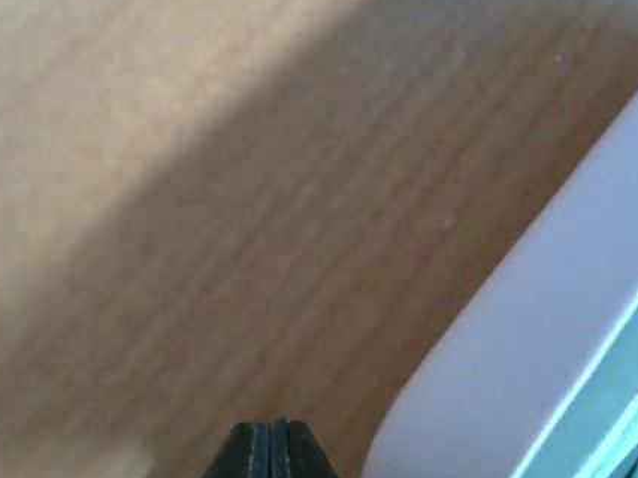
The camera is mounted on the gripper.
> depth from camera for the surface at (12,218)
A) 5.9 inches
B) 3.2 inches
B
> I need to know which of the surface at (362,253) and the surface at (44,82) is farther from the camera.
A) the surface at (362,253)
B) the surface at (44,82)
A
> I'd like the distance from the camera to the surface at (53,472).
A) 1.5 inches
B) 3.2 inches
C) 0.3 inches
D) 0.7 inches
B
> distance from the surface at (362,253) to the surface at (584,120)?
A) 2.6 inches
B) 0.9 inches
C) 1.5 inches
A
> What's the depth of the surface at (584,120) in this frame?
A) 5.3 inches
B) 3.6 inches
A
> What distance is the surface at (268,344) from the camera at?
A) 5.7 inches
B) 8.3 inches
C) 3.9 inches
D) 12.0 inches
C
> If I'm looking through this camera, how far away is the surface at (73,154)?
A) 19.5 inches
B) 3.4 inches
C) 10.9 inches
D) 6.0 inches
B
